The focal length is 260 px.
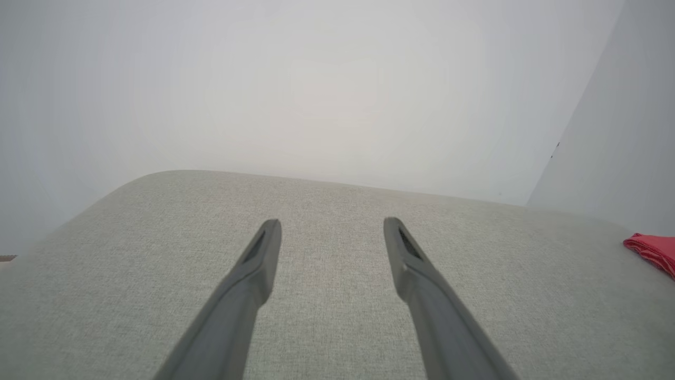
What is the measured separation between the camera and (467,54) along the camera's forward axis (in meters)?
0.603

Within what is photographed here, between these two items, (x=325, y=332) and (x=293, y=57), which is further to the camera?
(x=293, y=57)

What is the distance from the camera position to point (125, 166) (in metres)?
0.684

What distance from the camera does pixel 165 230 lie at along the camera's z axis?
32.9 centimetres

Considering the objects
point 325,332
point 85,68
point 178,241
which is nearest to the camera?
point 325,332

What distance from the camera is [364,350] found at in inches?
8.67

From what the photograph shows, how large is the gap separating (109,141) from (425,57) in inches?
32.23

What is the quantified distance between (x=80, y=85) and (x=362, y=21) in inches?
26.68

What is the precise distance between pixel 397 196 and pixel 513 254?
202 millimetres

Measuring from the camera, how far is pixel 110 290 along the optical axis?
0.241 m

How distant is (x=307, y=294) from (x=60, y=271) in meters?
0.264

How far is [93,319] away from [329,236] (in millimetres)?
247

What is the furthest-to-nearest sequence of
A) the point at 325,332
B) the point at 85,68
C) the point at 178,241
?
the point at 85,68 > the point at 178,241 > the point at 325,332

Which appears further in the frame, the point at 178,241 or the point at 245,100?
the point at 245,100

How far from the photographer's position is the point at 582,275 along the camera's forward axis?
34.4 centimetres

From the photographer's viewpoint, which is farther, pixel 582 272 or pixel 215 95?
pixel 215 95

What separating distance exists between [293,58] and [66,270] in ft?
1.747

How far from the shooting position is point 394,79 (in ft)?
2.041

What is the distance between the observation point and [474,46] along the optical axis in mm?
596

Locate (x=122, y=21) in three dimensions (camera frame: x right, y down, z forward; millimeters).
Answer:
(-462, -341, 528)

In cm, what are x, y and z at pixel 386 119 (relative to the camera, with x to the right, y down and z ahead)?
(12.6, -15.8, 66.6)

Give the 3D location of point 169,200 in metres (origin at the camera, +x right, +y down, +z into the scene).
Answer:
(-0.264, 0.030, 0.400)

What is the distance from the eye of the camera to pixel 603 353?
243mm
